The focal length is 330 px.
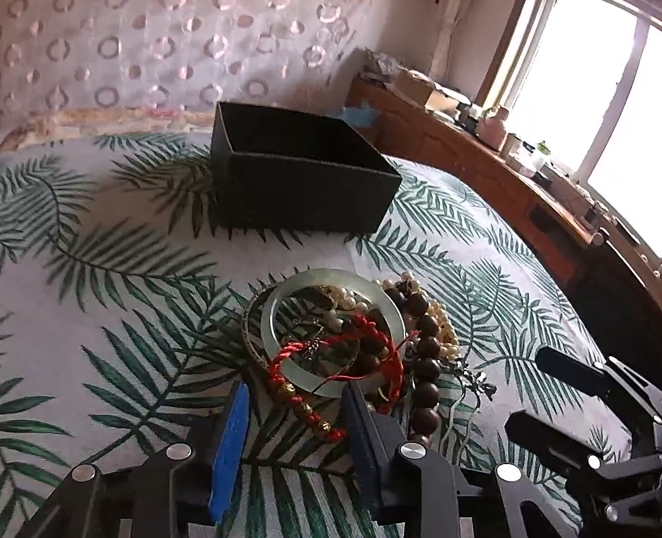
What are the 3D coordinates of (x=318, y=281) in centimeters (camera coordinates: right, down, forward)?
(-0.7, 0.6, 17.2)

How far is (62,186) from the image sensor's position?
0.194 metres

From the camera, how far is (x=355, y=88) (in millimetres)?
2023

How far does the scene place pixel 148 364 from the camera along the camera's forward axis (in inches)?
4.97

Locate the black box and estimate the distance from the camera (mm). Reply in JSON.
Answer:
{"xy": [297, 182], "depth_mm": 205}

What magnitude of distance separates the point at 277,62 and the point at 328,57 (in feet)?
1.118

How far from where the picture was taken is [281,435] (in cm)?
12.5

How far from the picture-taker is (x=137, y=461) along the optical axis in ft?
0.307

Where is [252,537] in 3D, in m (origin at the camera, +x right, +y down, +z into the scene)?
(-0.027, 0.100, 0.088)

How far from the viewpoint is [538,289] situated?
0.327 metres

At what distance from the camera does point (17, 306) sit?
113mm

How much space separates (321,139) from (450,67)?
2.106 metres

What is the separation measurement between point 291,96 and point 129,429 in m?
2.197

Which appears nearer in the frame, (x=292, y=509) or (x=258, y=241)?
(x=292, y=509)

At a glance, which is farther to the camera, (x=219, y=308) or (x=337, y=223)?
(x=337, y=223)

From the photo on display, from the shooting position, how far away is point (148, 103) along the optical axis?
61.37 inches

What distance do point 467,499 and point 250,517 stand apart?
0.273 feet

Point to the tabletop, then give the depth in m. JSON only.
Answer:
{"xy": [33, 319], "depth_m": 0.114}

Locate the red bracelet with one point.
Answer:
[323, 361]

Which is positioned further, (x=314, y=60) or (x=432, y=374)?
(x=314, y=60)
